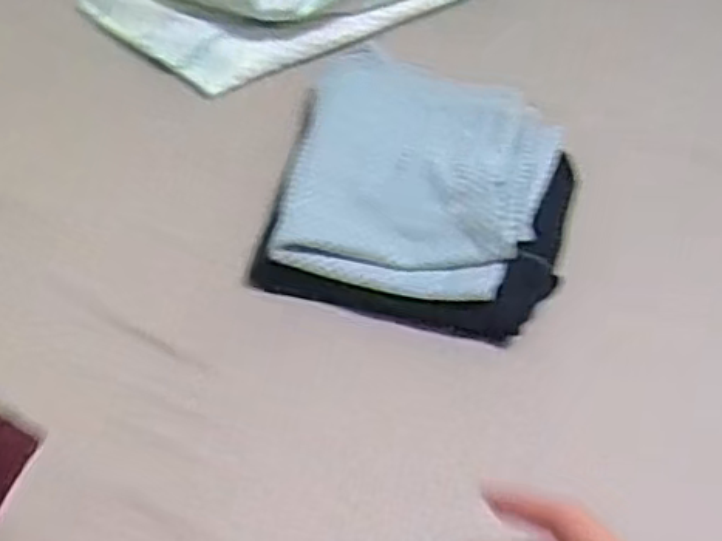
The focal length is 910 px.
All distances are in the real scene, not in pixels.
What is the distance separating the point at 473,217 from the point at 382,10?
0.318m

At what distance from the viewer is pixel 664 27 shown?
1.051 m

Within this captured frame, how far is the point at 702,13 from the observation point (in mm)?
1052

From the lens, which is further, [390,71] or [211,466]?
[390,71]

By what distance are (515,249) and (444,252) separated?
0.052 m

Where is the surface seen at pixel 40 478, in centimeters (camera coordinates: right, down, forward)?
(-20.0, 13.0, 57.2)

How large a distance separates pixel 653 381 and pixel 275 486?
664 millimetres

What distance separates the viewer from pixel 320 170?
0.701 m

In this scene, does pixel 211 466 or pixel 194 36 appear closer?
pixel 211 466

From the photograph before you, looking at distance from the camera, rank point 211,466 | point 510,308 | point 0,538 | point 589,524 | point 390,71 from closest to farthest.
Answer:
point 589,524 < point 0,538 < point 211,466 < point 510,308 < point 390,71

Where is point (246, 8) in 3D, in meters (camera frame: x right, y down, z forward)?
(-0.103, -0.236, 0.821)

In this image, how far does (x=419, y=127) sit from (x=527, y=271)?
0.144 m

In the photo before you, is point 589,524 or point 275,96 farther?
point 275,96

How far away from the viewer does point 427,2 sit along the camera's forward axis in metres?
0.914

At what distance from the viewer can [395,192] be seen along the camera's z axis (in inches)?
27.03

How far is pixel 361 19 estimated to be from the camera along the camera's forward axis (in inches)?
34.67

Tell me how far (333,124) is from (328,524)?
0.319 meters

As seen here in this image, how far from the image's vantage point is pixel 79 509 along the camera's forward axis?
0.563 meters

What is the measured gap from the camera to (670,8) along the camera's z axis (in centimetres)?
105.3

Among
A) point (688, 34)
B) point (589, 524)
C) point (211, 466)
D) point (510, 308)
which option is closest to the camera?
point (589, 524)

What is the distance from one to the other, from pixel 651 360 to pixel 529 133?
48.4cm

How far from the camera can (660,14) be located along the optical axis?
3.447 feet

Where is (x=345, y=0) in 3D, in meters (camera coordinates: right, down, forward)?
(-0.015, -0.255, 0.859)
